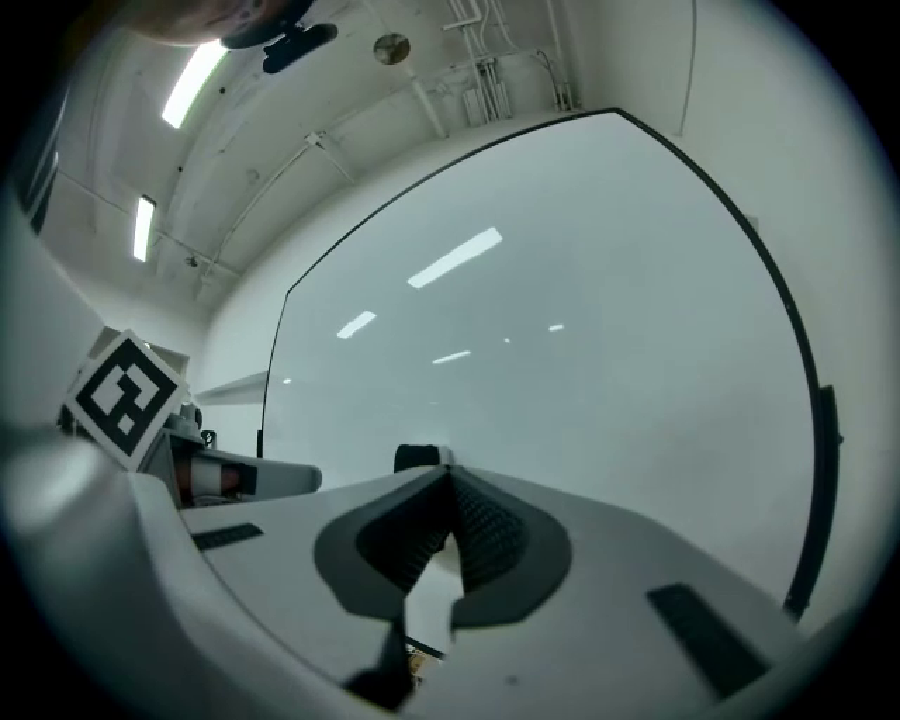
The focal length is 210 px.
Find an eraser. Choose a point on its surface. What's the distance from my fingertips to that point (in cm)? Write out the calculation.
Where the fingertips would meet: at (438, 458), depth ≈ 10.7 cm
Eraser: at (416, 459), depth ≈ 20.0 cm
Ahead = object depth - fingertip depth = 20.0 - 10.7 = 9.3 cm
Right of the fingertips ≈ -2.8 cm
Down from the fingertips ≈ 4.8 cm
Distance = √(ahead² + right² + down²) = √(9.3² + (-2.8)² + 4.8²) = 10.8 cm
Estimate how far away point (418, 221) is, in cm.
36.5
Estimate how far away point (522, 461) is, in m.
0.178
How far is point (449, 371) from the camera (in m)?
0.243
